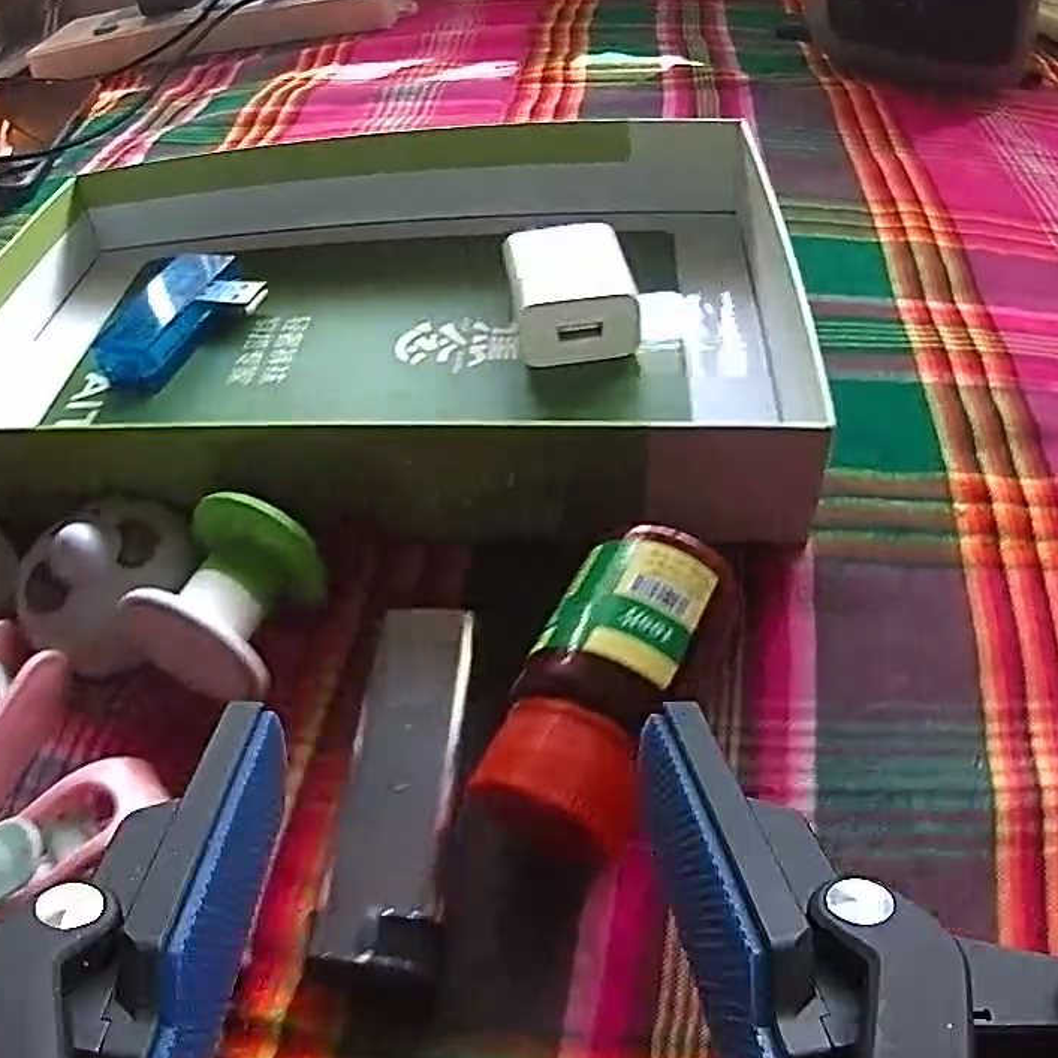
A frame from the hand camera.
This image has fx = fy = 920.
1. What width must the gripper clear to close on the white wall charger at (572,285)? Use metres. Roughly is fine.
0.03 m.
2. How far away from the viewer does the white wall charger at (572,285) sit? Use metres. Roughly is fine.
0.23 m.
